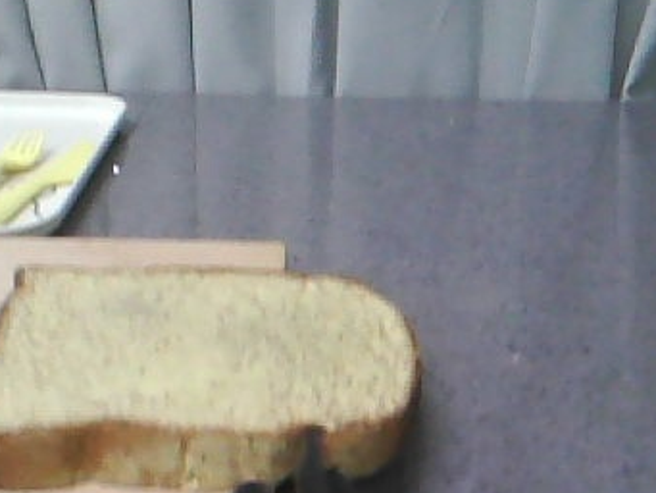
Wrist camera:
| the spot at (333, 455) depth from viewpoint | 26.5 centimeters |
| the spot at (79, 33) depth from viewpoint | 74.0 centimeters |
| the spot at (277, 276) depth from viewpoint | 35.3 centimeters |
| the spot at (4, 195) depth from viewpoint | 49.7 centimeters |
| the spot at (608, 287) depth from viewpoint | 44.1 centimeters |
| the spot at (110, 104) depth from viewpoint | 64.9 centimeters |
